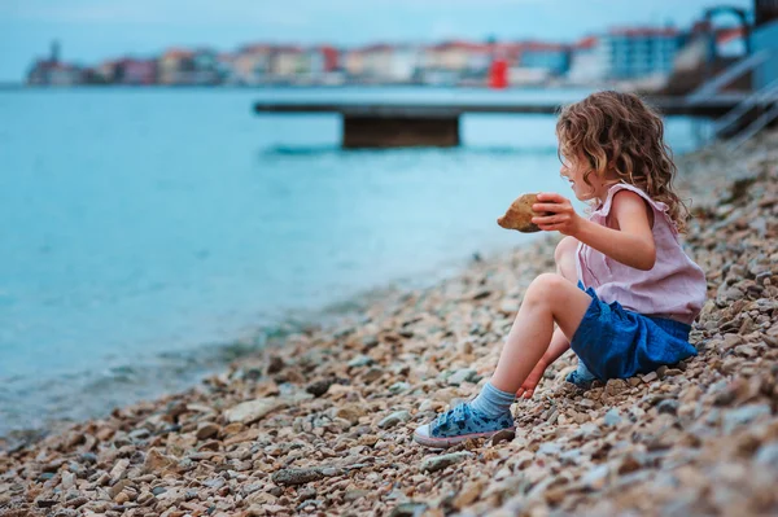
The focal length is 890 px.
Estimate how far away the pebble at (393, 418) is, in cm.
352.3
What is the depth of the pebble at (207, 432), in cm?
406.6
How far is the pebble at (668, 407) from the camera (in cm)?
226.4
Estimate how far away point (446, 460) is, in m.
2.721
